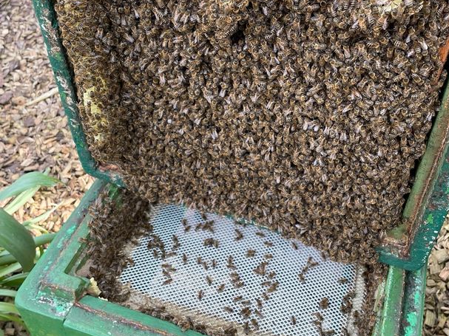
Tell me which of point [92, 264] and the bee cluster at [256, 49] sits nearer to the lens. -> bee cluster at [256, 49]
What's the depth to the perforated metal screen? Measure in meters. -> 0.860
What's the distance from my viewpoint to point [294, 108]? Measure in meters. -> 0.699
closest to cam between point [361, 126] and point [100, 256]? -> point [361, 126]
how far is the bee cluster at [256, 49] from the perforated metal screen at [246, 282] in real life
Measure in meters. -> 0.328
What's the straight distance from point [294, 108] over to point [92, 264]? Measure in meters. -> 0.318
